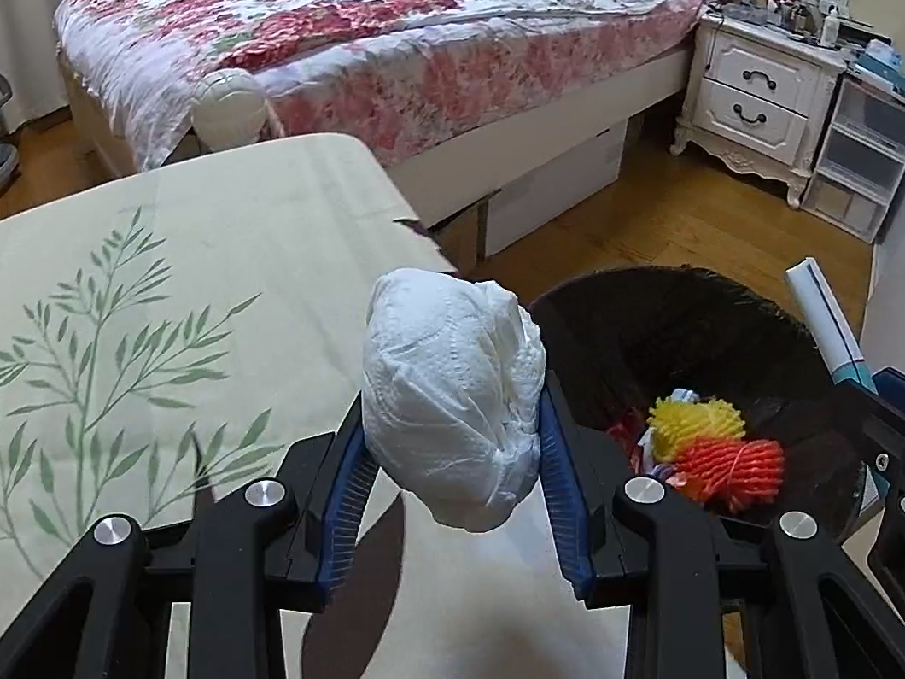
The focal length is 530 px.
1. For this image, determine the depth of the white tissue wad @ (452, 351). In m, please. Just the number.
0.095
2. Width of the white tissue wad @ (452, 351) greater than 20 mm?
yes
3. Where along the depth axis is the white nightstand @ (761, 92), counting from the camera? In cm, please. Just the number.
147.8
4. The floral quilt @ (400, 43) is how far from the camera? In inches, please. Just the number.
29.7
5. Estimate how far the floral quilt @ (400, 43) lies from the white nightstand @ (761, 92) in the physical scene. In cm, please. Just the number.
135.0
